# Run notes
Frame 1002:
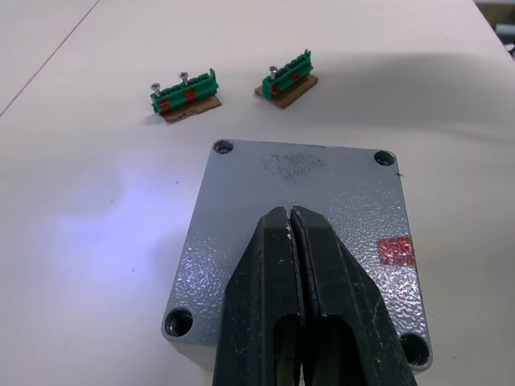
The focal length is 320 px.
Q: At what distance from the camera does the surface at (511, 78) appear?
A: About 24.4 cm
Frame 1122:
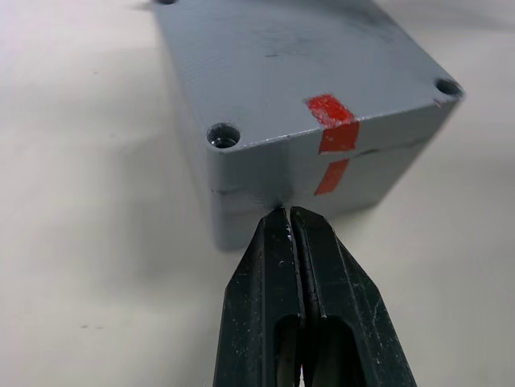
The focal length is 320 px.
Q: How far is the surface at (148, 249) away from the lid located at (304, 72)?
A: About 8.0 cm
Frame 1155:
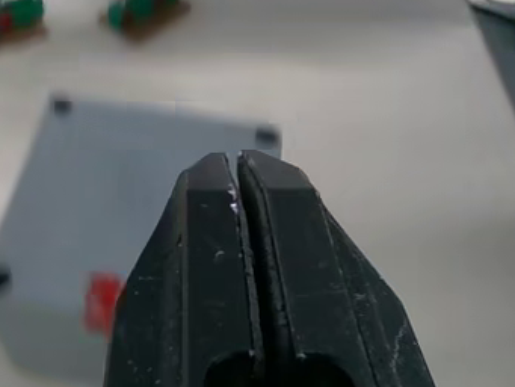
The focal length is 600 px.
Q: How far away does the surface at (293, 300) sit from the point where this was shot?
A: About 6.4 cm
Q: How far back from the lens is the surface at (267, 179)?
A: About 7.8 cm
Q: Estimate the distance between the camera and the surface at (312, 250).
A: About 6.9 cm
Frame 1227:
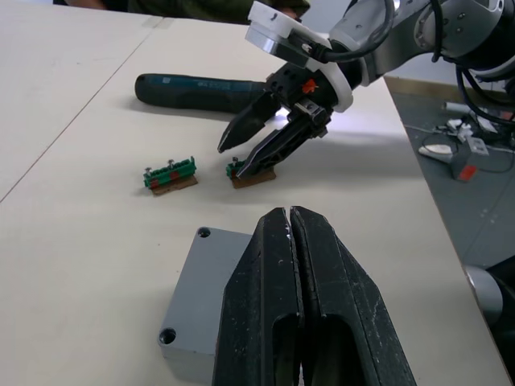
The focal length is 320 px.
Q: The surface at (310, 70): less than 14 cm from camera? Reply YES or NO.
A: NO
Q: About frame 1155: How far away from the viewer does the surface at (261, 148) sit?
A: About 18.2 cm
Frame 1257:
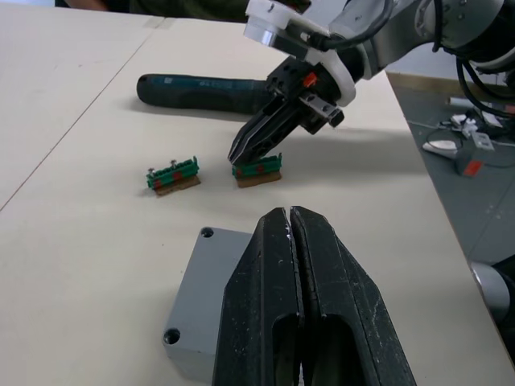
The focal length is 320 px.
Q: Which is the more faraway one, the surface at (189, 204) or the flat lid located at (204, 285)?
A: The surface at (189, 204)
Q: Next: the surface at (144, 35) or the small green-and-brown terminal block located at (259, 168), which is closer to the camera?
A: The small green-and-brown terminal block located at (259, 168)
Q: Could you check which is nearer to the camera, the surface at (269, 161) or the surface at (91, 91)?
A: The surface at (269, 161)
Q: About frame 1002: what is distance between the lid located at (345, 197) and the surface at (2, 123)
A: About 25.4 cm
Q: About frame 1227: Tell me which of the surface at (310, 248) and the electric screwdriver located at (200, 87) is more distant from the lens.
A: The electric screwdriver located at (200, 87)
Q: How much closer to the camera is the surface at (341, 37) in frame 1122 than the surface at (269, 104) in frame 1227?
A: 19.6 cm
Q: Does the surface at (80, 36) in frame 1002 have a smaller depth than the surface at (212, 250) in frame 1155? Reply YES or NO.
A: NO
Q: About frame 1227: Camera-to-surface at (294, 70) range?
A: About 27.1 cm
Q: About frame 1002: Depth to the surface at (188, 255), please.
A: About 9.6 cm
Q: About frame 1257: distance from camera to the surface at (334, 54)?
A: About 25.3 cm
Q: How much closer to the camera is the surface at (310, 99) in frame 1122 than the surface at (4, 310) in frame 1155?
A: 6.7 cm
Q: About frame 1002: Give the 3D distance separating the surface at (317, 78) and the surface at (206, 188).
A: About 16.7 cm
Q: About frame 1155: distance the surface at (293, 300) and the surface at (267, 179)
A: About 2.0 cm
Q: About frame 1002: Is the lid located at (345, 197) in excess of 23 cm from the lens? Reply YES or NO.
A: NO
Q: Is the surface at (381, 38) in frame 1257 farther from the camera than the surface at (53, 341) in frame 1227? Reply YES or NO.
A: YES
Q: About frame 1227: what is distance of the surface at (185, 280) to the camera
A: About 16.9 cm
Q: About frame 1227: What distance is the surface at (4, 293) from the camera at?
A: About 21.4 cm
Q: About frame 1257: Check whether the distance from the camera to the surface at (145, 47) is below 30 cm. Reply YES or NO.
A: NO
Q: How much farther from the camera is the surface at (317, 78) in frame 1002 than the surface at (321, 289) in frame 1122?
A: 17.9 cm
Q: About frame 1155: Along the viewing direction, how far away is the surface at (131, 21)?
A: About 28.4 cm
